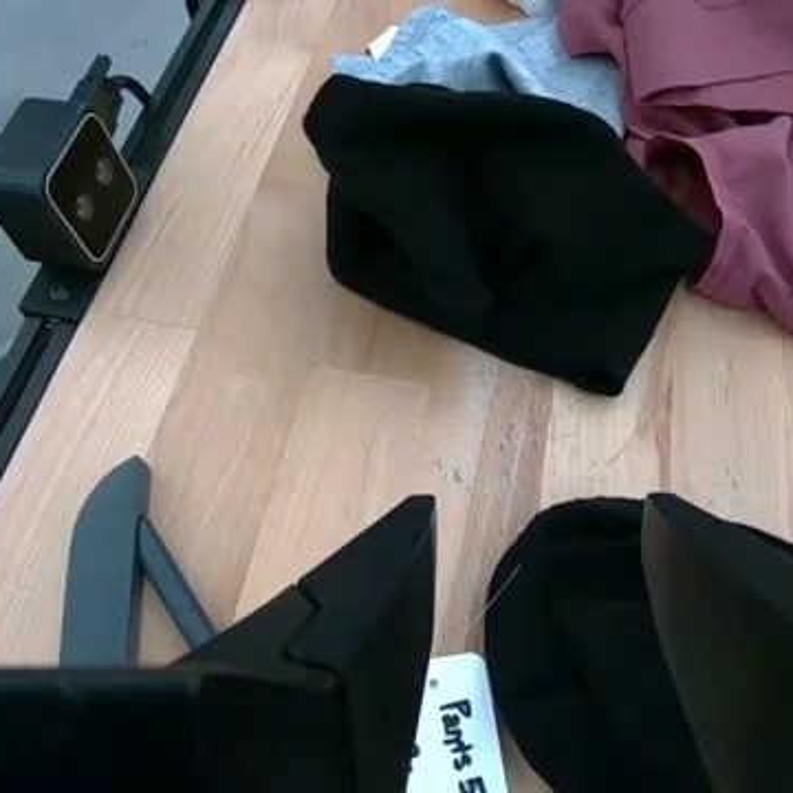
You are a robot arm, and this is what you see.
<question>how much further forward from fingertips to the larger black cloth @ (587, 639)
Measure in centimeters.</question>
<answer>Still 7.0 cm.</answer>
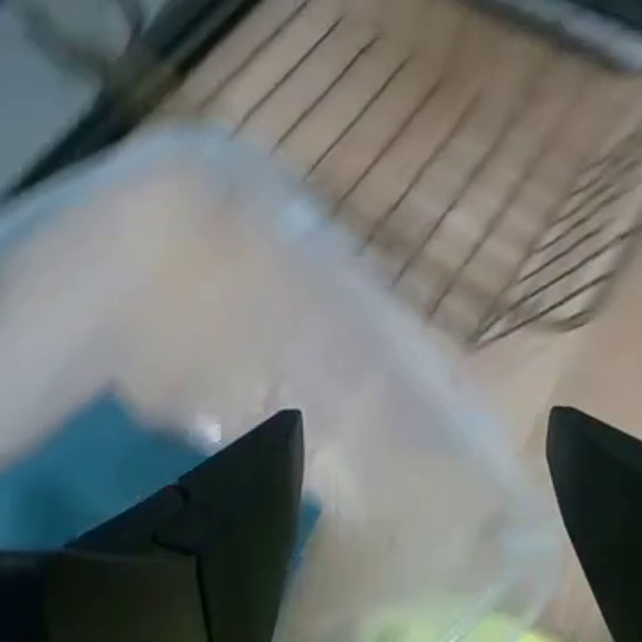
<question>how much further forward from fingertips to the blue cloth @ (63, 482)
Measure in centimeters.</question>
<answer>Still 11.4 cm.</answer>
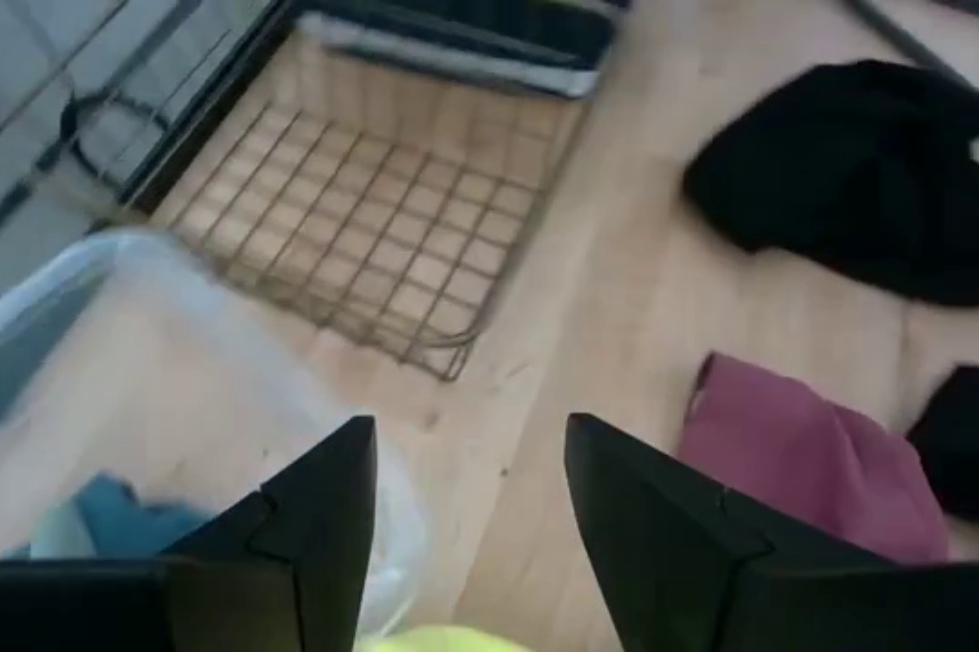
<question>how much further forward from fingertips to the grey-blue cloth @ (102, 518)
Measure in centimeters.</question>
<answer>Still 14.0 cm.</answer>
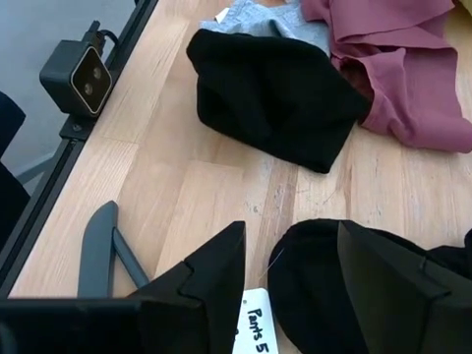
<question>how much further forward from fingertips to the white tag @ (258, 324)
Measure in centimeters.</question>
<answer>Still 7.0 cm.</answer>
